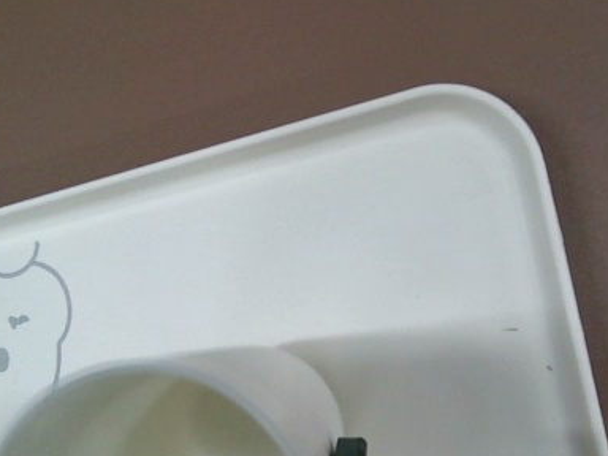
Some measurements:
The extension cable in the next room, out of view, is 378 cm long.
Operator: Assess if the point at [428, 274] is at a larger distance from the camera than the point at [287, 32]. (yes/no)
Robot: No.
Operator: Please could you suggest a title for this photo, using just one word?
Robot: Tableware
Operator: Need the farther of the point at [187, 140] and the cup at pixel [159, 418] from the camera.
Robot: My answer is the point at [187, 140].
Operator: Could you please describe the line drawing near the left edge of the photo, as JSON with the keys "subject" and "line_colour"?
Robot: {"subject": "cartoon animal face", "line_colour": "grey"}
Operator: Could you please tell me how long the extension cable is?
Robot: It is 378 cm long.
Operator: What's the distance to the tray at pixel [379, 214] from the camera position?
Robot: It's roughly 205mm from the lens.
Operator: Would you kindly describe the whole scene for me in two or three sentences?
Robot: A white tray with a raised rim and rounded corner rests on a plain brown surface. A white, round-rimmed cup is at the lower left, partly cut off by the edge of the photo, and part of a grey cartoon face shows on the tray. A small dark object is just visible at the bottom edge, beside the cup.
